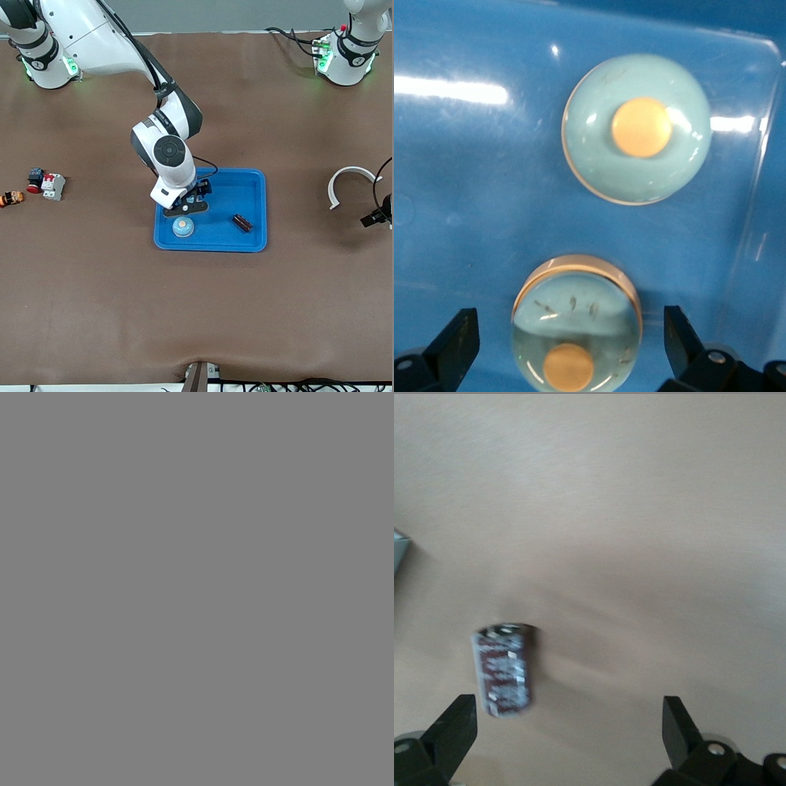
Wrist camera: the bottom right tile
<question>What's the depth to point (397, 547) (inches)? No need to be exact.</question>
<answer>~7 in.</answer>
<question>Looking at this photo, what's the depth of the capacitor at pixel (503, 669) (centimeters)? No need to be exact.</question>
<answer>~17 cm.</answer>
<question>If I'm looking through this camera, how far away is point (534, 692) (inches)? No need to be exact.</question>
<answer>~8 in.</answer>
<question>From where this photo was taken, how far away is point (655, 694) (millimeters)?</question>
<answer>~192 mm.</answer>
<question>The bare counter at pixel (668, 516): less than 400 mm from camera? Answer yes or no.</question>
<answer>Yes.</answer>
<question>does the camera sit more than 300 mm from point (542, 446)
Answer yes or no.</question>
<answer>No.</answer>
